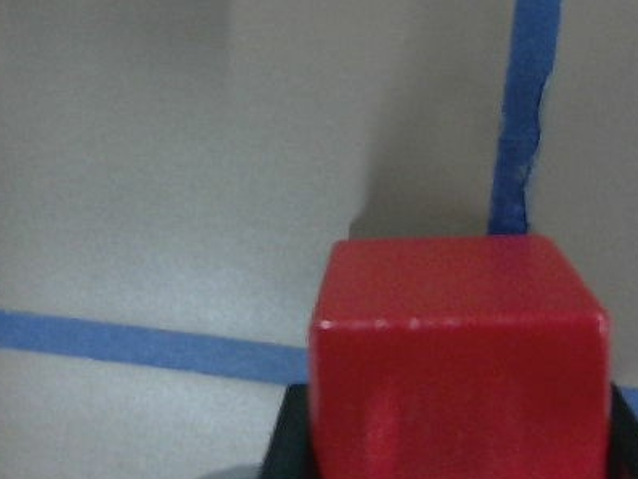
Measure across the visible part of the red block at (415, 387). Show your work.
Physical span ≈ 4.9 cm
Opposite edges: (310, 387), (608, 387)
Apparent span = 608 − 310 = 298 px
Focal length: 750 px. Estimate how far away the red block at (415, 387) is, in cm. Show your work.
Distance = focal length × physical span ÷ apparent span = 750 × 4.9 ÷ 298 = 12.3 cm
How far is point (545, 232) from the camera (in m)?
0.168
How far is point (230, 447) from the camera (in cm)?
18.3
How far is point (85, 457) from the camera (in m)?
0.187
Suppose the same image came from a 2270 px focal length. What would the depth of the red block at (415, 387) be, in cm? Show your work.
Distance = focal length × physical span ÷ apparent span = 2270 × 4.9 ÷ 298 = 37.3 cm
